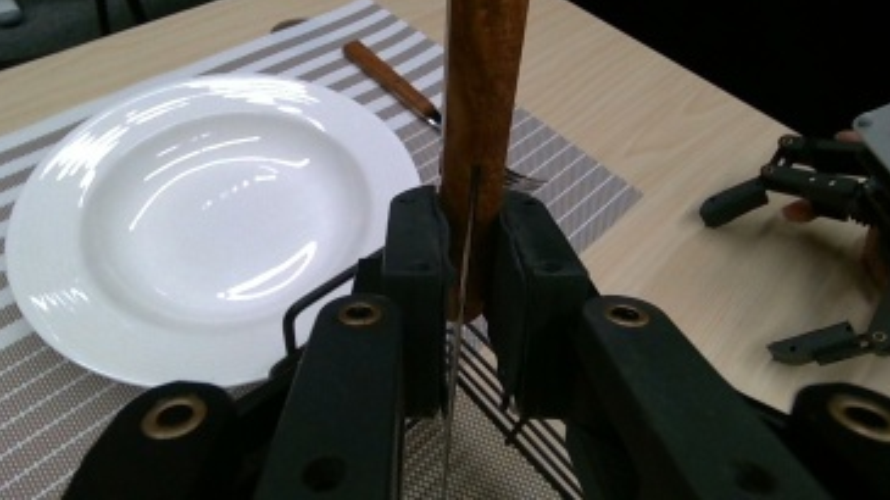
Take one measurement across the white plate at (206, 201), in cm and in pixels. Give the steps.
Physical size ≈ 20.4 cm
Edges: (72, 358), (317, 86)
Size in the image = √((317 - 72)² + (358 - 86)²) = 366 px
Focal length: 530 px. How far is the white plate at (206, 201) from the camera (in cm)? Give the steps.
Distance = focal length × physical size / size in the image = 530 × 20.4 / 366 = 29.5 cm
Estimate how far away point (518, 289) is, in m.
0.081
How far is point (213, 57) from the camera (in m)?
0.410
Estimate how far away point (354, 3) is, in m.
0.475
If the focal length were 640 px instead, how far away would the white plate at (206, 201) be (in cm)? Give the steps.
Distance = focal length × physical size / size in the image = 640 × 20.4 / 366 = 35.7 cm
